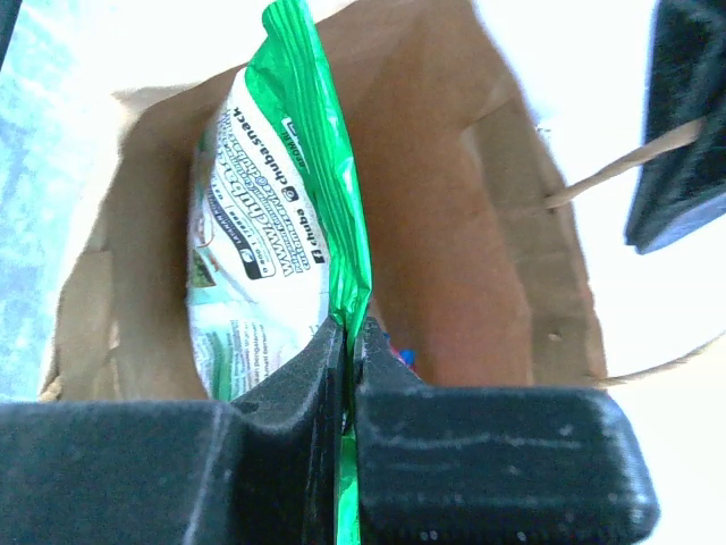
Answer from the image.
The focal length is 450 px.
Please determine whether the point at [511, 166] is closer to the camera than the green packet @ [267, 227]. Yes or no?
No.
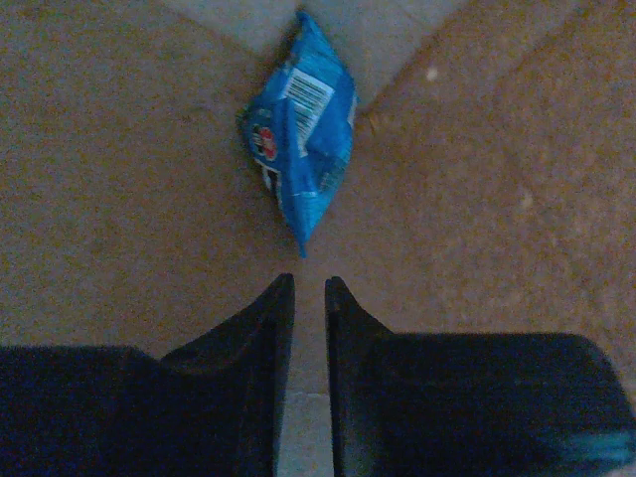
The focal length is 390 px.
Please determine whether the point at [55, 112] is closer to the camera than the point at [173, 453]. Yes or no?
No.
